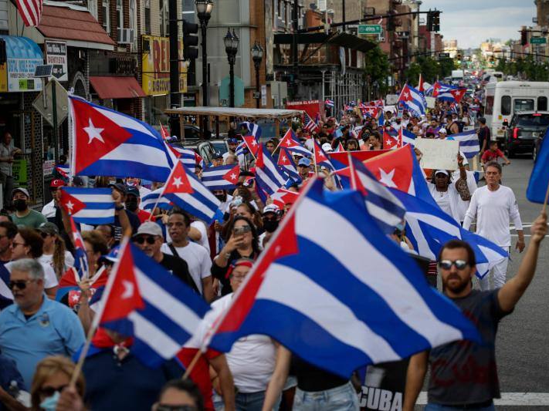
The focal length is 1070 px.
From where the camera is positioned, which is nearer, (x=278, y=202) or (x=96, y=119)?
(x=96, y=119)

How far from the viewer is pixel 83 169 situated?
1052 centimetres

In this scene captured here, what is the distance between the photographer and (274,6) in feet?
212

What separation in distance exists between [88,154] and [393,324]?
5872 mm

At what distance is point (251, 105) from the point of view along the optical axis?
2259 inches

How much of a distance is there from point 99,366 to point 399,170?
5.36m

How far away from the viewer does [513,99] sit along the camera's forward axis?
156 ft

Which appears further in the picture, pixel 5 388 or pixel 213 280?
pixel 213 280

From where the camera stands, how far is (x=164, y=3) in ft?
138

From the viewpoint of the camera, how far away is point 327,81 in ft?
228

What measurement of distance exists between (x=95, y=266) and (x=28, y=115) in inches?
760

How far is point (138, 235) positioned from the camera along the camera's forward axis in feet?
25.5

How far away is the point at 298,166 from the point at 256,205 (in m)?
2.70

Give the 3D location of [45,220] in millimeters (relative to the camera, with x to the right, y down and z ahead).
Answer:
(-2604, 176, 12258)

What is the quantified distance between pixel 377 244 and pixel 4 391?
2268 millimetres

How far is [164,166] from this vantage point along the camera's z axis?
1100cm

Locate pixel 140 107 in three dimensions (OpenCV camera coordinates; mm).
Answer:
(-4687, -3421, 37512)

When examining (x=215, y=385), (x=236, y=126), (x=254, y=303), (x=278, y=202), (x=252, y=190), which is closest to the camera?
(x=254, y=303)

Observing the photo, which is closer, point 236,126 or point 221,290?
point 221,290

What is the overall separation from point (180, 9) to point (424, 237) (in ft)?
112

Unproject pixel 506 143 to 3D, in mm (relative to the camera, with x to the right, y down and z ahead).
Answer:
(9396, -2537, 43480)

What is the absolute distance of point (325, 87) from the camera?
70160mm

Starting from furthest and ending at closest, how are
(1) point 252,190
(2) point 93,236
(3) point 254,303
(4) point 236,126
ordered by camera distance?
(4) point 236,126 > (1) point 252,190 > (2) point 93,236 > (3) point 254,303
